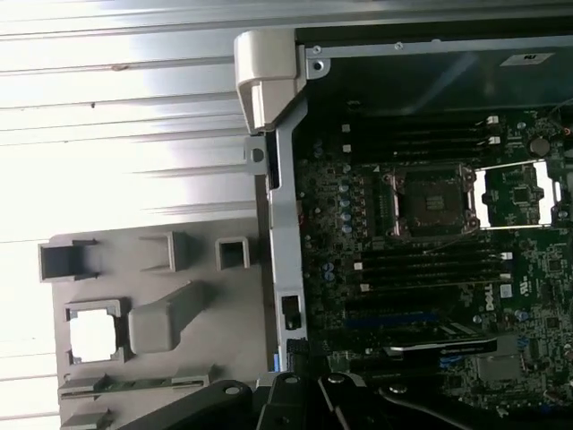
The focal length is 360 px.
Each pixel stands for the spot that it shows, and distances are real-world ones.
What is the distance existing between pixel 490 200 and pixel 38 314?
0.485 metres

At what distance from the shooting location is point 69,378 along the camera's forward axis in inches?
14.10

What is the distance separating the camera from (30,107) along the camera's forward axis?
0.374 meters

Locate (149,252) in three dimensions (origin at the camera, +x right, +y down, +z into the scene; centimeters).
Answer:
(-14.2, 3.4, 36.5)

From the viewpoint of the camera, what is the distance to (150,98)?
37.8 centimetres

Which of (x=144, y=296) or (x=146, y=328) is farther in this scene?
(x=144, y=296)

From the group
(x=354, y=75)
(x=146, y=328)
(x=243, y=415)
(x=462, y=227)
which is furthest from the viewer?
(x=462, y=227)

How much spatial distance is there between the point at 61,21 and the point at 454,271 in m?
0.492

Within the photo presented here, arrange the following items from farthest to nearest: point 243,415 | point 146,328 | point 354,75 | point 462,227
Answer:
point 462,227
point 354,75
point 146,328
point 243,415

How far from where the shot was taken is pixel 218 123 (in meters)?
0.378

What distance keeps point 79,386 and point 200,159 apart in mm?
251

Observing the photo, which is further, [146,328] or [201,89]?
[201,89]

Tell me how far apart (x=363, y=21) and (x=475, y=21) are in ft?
0.653

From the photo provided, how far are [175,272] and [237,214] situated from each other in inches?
3.46

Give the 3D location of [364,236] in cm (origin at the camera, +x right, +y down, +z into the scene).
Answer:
(7.9, 1.8, 35.8)

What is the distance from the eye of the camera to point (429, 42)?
0.214m

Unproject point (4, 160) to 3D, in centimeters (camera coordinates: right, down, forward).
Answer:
(-29.8, -6.2, 37.1)

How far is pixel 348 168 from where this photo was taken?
0.353m

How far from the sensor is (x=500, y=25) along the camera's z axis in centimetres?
21.5

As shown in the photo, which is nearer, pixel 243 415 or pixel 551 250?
pixel 243 415

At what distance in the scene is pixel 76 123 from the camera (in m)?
0.375

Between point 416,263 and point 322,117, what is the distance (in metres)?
0.174

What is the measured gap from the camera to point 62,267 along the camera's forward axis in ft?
1.132
